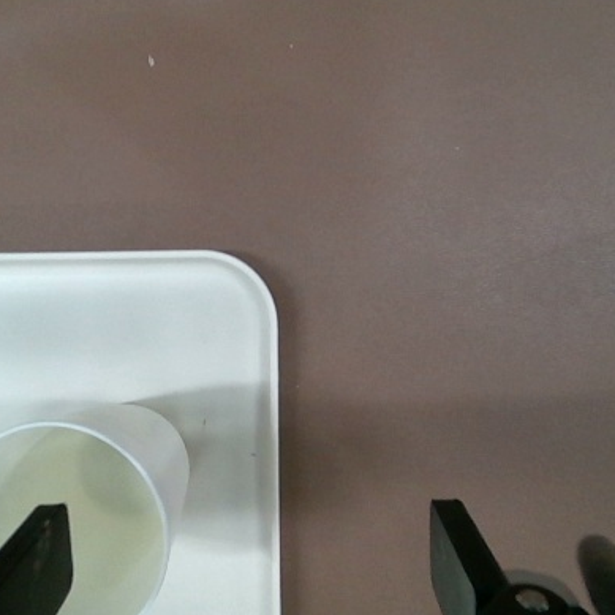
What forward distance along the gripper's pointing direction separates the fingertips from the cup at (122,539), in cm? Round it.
11 centimetres

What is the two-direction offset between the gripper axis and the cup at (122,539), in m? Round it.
left by 0.06 metres; down by 0.07 metres

